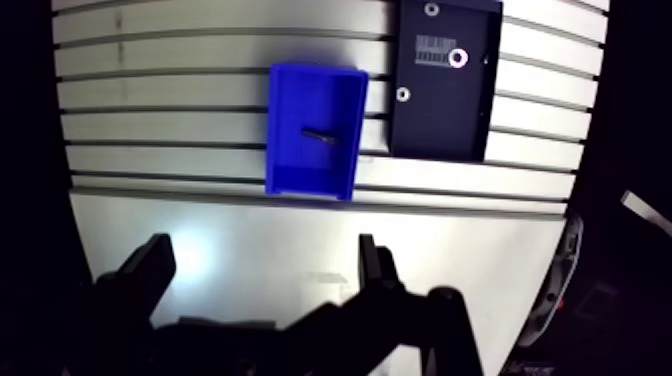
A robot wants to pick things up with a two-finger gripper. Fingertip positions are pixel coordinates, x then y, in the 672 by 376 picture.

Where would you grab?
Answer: [[340, 135], [366, 138]]

